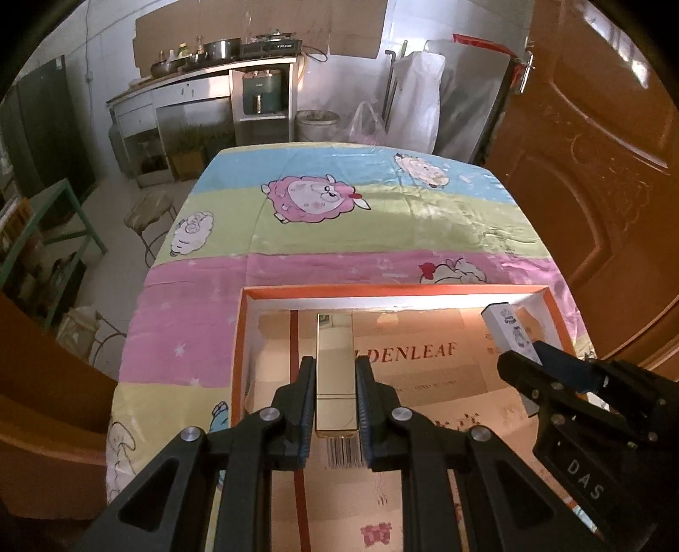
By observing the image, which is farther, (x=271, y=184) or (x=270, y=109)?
(x=270, y=109)

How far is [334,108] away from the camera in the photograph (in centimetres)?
149.7

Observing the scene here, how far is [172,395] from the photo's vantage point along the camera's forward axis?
15.9 centimetres

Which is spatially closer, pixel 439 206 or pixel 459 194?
pixel 439 206

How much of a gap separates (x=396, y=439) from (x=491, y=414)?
15.1 cm

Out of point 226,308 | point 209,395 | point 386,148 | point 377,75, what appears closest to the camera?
point 209,395

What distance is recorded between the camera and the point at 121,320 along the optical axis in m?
0.85

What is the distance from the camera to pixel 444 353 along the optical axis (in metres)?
0.20

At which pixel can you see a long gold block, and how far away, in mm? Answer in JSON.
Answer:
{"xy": [335, 374], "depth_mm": 112}

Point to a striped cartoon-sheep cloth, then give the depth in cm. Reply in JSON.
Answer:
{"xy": [361, 224], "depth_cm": 27.8}

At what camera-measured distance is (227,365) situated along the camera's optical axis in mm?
180

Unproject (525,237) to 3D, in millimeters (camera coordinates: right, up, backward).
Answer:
(286, 90, -313)

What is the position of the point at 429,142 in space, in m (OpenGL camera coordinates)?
(0.465, 0.769, -1.081)

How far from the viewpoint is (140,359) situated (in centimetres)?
16.9

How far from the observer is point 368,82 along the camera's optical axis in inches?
52.41

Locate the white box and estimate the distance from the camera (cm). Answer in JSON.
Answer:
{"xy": [512, 329], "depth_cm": 13.7}

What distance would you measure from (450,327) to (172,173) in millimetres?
1839

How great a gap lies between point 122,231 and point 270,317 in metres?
1.58

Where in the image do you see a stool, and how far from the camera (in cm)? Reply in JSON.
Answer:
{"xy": [148, 212], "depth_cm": 82.8}

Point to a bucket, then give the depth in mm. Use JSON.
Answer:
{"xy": [316, 125], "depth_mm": 1312}

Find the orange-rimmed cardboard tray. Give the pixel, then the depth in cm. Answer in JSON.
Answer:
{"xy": [394, 291], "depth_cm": 19.7}

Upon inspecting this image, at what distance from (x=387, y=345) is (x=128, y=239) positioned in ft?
5.07

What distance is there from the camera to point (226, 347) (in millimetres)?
188
